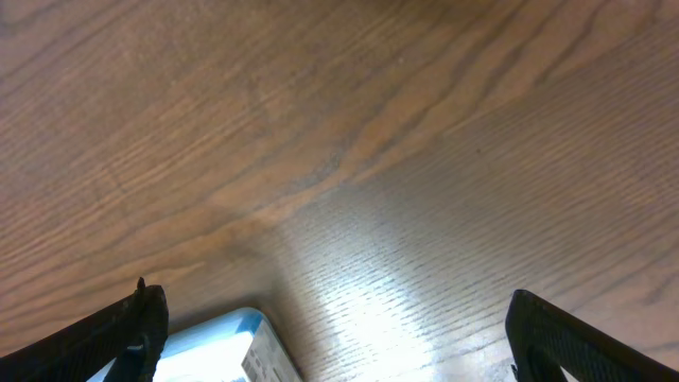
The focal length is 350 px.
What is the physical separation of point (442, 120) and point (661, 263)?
7.30 inches

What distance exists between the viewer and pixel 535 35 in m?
0.22

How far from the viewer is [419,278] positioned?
268 millimetres

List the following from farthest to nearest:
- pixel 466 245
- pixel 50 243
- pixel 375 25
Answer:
pixel 50 243 > pixel 466 245 > pixel 375 25

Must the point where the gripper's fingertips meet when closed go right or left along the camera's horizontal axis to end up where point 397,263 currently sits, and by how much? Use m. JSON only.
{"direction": "right", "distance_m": 0.048}

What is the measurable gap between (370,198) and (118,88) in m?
0.21

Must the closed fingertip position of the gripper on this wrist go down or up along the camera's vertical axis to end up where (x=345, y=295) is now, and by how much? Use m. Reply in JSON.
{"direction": "down", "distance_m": 0.051}

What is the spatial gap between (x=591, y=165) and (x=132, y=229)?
358mm

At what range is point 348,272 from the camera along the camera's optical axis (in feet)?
0.90

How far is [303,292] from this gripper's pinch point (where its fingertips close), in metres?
0.20

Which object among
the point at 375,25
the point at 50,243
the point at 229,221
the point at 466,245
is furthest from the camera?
the point at 50,243

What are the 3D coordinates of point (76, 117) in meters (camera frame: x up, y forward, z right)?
(0.059, 0.277, -0.211)

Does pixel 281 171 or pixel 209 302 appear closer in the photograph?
pixel 281 171

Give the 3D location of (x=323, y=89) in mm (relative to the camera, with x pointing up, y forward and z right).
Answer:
(72, 248, -10)

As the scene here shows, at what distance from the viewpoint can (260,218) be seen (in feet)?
0.90

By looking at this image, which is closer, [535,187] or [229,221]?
[535,187]

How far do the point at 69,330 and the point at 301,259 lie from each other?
0.699 feet

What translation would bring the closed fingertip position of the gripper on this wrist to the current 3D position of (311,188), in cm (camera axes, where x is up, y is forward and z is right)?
(3.6, 16.9, -1.9)

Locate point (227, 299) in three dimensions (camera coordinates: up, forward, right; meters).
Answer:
(-0.094, 0.293, -0.093)

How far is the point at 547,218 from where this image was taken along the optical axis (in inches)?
9.68

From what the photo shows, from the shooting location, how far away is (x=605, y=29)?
0.715 feet

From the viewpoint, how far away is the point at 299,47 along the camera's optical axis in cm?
24.4

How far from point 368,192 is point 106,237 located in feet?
0.75

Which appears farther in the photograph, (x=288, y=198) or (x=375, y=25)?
(x=288, y=198)

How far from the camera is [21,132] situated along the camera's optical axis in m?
0.29

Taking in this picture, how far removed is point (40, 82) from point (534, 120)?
37.8 centimetres

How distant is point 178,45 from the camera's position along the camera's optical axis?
255 millimetres
